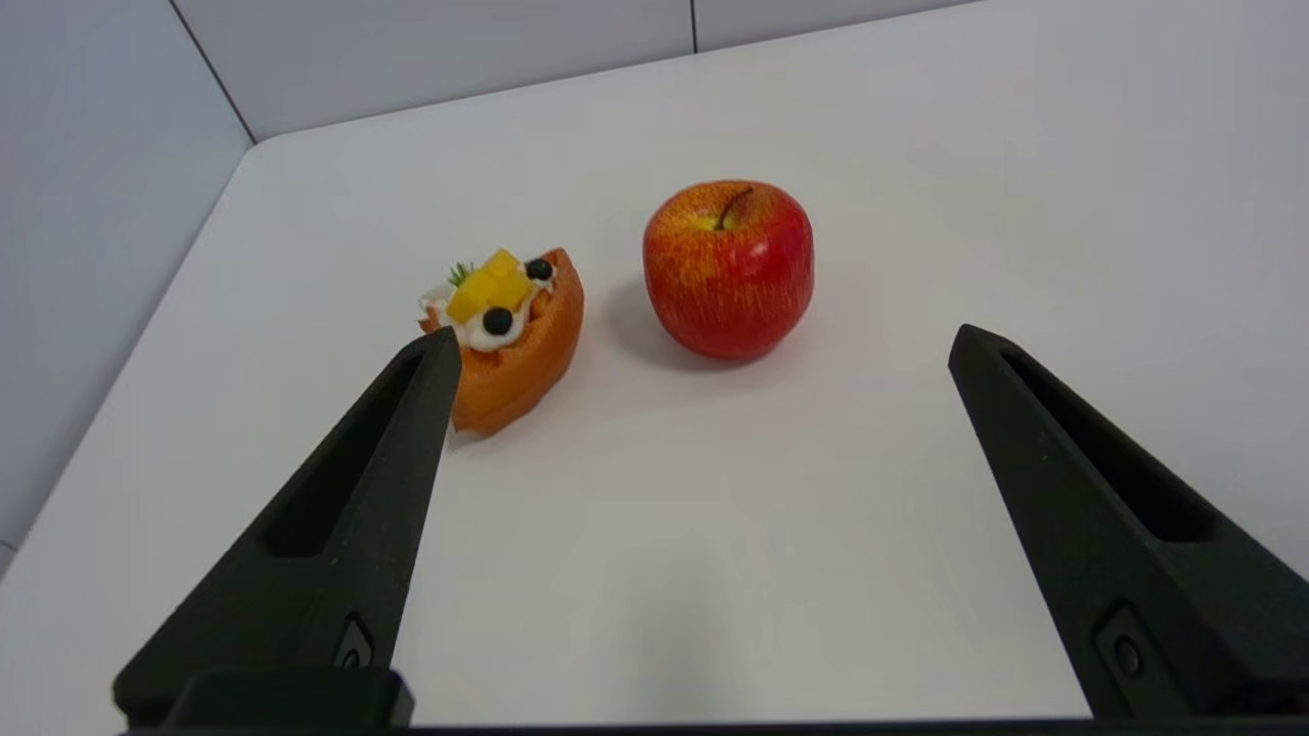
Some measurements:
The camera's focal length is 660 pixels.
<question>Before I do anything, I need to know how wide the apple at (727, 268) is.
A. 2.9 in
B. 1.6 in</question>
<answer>A.</answer>
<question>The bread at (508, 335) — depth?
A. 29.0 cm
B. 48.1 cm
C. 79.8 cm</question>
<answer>A.</answer>
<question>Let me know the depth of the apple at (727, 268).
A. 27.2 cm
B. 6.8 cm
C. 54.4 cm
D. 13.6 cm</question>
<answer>A.</answer>
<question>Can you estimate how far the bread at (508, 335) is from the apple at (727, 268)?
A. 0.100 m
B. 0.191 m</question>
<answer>A.</answer>
